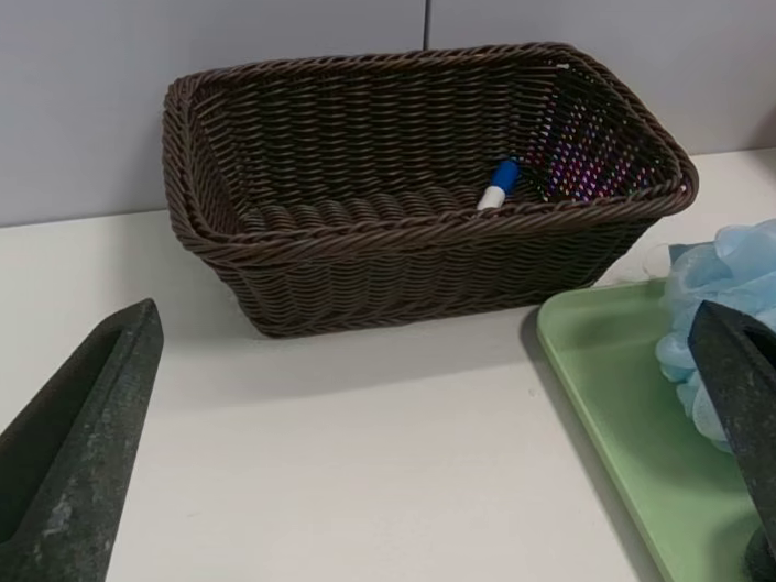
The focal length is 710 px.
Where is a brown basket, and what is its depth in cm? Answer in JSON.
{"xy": [331, 154], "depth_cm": 52.3}
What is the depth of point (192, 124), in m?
0.460
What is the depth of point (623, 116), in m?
0.455
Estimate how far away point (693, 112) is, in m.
0.576
